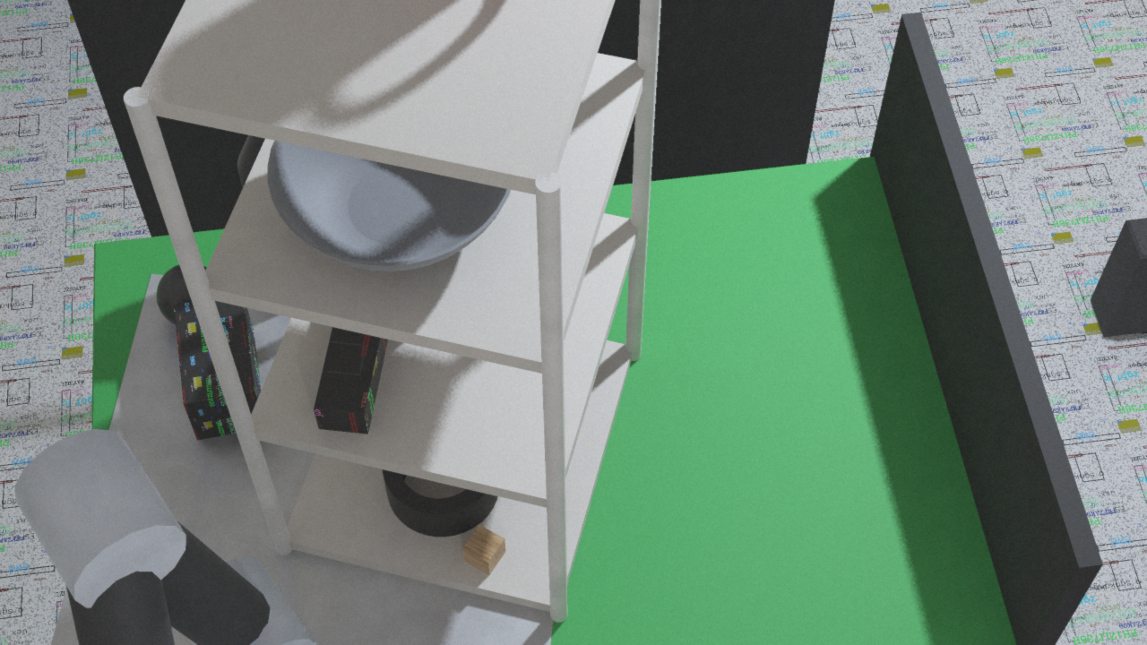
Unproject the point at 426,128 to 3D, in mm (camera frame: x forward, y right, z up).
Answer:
(1092, -91, 121)

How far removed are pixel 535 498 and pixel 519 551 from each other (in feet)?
0.716

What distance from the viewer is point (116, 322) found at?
1.800 meters

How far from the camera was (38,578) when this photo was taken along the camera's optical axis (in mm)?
2523

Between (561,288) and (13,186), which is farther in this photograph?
(13,186)

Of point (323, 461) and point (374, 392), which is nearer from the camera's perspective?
point (374, 392)

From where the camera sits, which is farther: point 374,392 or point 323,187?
point 374,392

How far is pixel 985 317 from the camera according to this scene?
5.202 ft

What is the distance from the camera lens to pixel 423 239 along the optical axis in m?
1.303

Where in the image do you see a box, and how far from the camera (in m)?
[202, 372], 1.682 m

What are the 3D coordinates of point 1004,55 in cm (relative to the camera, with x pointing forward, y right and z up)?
(305.6, 75.4, 46.7)

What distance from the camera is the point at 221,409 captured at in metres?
1.685

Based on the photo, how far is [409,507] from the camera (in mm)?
1612

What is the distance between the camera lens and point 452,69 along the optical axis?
1.118 metres

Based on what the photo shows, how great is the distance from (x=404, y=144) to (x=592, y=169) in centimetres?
28.5

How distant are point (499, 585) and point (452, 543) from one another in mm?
62

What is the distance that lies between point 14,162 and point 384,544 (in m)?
1.570

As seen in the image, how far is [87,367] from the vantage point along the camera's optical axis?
2.716 m
